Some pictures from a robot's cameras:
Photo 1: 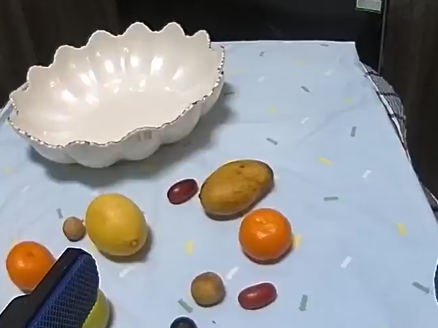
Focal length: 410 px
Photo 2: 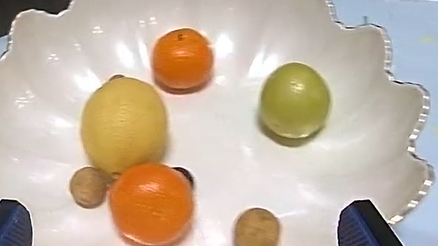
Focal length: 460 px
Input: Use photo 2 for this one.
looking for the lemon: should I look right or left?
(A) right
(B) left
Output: B
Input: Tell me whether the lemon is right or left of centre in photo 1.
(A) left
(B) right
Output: A
